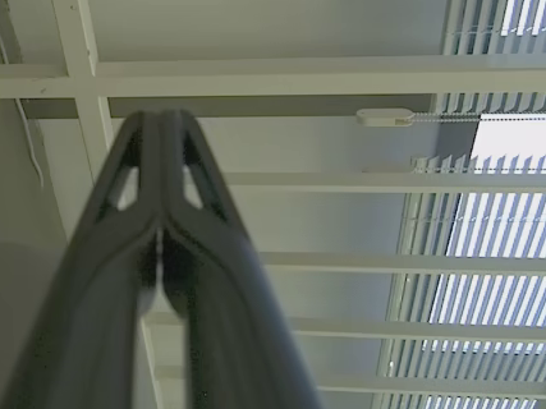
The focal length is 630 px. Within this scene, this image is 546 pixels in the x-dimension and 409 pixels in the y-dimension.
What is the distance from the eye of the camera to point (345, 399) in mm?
1565

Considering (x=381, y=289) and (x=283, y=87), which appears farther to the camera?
(x=381, y=289)

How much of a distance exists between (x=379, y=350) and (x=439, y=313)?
7.06 inches

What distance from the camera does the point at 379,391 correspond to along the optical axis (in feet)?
4.886

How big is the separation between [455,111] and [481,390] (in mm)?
707

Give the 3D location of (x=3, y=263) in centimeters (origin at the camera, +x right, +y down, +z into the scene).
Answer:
(-31.6, 7.4, 71.4)

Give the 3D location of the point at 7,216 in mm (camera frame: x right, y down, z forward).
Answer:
(-436, 26, 989)

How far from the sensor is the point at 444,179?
107.7 centimetres

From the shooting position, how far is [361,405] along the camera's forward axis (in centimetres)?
159.7

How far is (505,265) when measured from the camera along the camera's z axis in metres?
1.236

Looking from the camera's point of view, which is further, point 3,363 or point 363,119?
point 363,119

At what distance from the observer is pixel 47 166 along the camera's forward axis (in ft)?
3.932

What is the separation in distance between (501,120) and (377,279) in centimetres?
45.5

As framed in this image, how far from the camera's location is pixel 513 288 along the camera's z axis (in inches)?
51.07

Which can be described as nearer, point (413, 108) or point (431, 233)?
point (413, 108)

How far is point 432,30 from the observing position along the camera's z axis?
42.97 inches

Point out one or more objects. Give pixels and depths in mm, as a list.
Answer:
- white slatted railing (343, 76): 858 mm

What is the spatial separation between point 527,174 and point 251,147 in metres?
0.457
